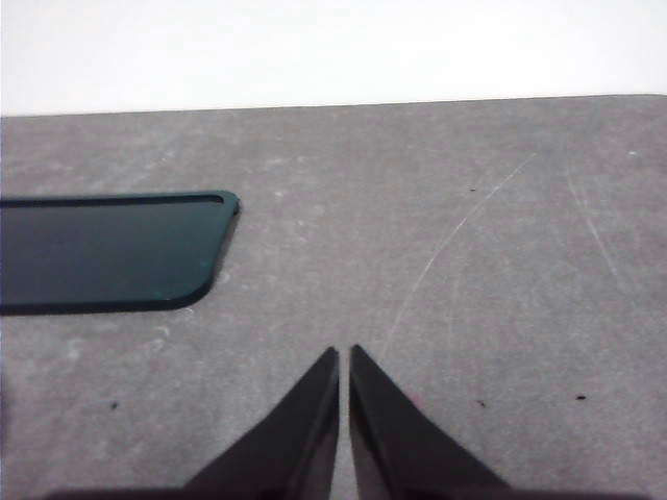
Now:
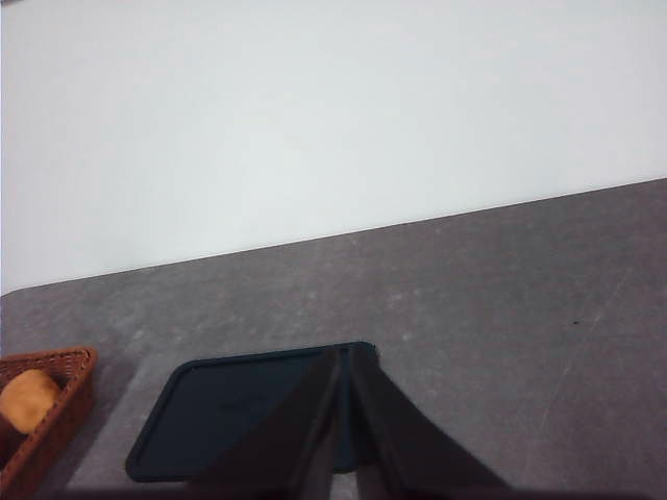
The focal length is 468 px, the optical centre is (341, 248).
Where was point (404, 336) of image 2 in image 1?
[277, 193]
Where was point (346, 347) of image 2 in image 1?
[204, 196]
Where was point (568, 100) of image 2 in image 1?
out of view
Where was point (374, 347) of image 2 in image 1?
[238, 199]
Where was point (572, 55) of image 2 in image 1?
out of view
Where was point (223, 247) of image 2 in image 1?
[67, 105]
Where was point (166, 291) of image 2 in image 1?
out of view
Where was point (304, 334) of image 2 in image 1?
[149, 185]
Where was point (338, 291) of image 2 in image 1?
[204, 152]
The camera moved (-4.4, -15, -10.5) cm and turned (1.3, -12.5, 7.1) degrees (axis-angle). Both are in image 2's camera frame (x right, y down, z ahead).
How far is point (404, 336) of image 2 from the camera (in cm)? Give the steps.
Match in image 1: (277, 193)
Lens distortion: small
Without the rotation = (277, 193) rotated by (-1.3, 12.5, -7.1) degrees = (374, 206)
Disparity in y = 206 - 336 = -130 px
Pixels from centre = 206 - 248 = -42 px
Depth = (focal length × move down - pixels from centre × move ahead) / disparity = (468 × (-15) - (-42) × (-10.5)) / (-130) = (-7020 - 441) / (-130) = -7461 / (-130) = 57.4 cm
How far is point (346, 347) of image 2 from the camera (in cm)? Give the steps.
Match in image 1: (204, 196)
Lens distortion: small
Without the rotation = (204, 196) rotated by (-1.3, 12.5, -7.1) degrees = (305, 219)
Disparity in y = 219 - 347 = -128 px
Pixels from centre = 219 - 248 = -29 px
Depth = (focal length × move down - pixels from centre × move ahead) / disparity = (468 × (-15) - (-29) × (-10.5)) / (-128) = (-7020 - 304.5) / (-128) = -7324.5 / (-128) = 57.2 cm
